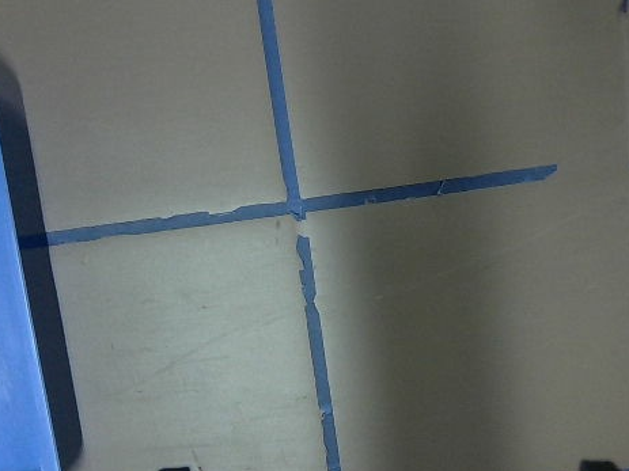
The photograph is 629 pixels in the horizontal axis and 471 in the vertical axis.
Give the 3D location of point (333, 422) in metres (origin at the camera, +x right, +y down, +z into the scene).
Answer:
(0.014, 0.142, 0.473)

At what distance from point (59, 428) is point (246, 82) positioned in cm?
29.7

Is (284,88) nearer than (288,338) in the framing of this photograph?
Yes

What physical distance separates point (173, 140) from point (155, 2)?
0.092 metres

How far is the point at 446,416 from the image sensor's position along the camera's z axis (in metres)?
0.469

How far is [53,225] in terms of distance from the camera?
1.502 ft

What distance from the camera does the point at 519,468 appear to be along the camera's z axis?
0.474 m

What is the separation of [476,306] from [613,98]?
0.562 ft

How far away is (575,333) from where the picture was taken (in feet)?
1.493

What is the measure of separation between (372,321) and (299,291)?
58 millimetres

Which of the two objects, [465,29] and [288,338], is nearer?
[465,29]

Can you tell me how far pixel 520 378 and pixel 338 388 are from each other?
0.136 metres

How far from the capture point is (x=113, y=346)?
0.471 m

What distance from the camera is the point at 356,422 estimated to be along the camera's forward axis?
47.3 cm

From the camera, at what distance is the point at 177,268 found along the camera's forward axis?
0.459 meters

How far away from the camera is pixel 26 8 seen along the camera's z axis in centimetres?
43.5

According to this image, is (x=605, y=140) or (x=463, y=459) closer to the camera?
(x=605, y=140)

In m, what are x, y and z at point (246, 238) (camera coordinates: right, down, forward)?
(-0.049, 0.002, 0.454)

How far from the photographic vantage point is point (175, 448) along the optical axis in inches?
18.97

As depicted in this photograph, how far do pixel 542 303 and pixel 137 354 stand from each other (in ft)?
0.986

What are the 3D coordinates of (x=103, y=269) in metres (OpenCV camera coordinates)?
(-0.153, 0.025, 0.462)
